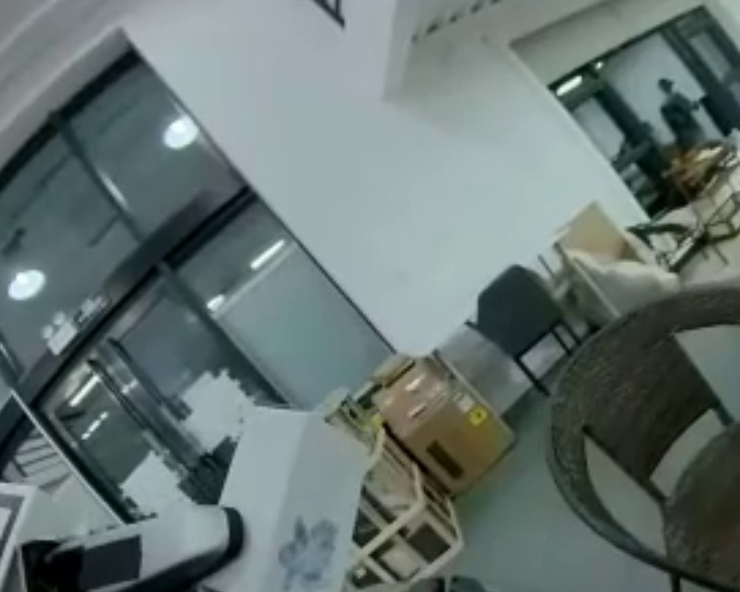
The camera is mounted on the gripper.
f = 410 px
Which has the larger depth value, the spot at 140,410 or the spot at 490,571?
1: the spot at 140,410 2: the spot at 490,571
1
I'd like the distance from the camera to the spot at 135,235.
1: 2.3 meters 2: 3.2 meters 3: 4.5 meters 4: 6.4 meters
2
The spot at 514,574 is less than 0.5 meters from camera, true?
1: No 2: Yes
1
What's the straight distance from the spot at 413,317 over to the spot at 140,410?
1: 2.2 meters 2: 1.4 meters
1
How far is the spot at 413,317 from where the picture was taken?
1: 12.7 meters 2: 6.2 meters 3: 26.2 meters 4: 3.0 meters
4
